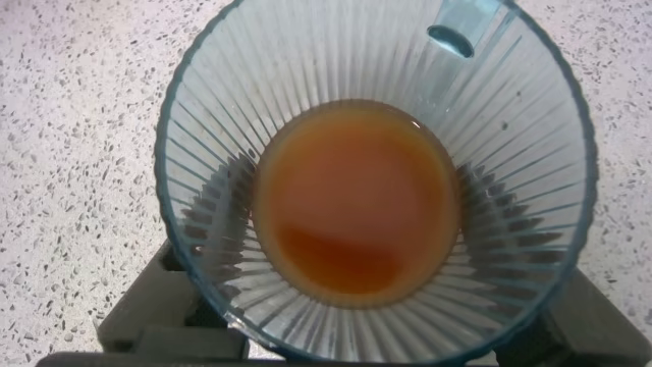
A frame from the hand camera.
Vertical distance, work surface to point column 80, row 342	0 cm
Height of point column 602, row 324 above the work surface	9 cm
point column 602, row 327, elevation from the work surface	9 cm
